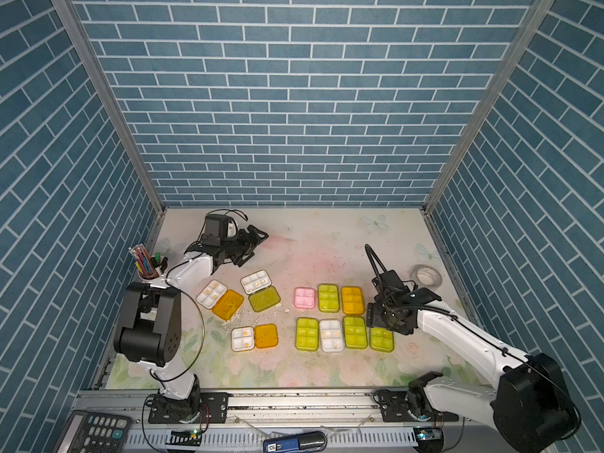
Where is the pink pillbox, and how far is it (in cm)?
(303, 298), 94.9 cm
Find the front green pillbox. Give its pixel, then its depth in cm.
(307, 328), 88.2 cm
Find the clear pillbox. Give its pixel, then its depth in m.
(331, 331), 0.880 m
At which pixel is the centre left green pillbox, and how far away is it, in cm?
(262, 295), 97.2 cm
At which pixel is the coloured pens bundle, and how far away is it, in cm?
(149, 266), 89.5 cm
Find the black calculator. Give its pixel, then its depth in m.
(82, 427), 0.702 m
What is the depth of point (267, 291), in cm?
97.2
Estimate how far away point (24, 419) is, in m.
0.610
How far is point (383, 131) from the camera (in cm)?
99.4
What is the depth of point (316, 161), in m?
1.083
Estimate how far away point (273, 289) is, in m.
0.974
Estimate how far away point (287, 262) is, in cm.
106.2
